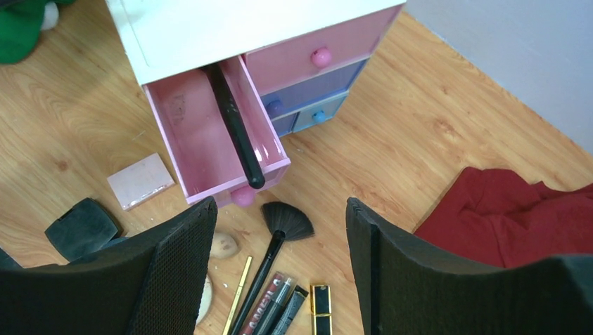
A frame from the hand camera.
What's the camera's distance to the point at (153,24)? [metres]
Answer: Approximately 0.218 m.
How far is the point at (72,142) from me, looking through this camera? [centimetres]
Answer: About 41.7 cm.
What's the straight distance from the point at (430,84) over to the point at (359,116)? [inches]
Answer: My estimate is 6.0 in.
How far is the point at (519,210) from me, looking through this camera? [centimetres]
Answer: Roughly 47.9 cm.
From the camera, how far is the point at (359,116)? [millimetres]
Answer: Its depth is about 496 mm.
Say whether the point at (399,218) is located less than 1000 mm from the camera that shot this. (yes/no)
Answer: yes
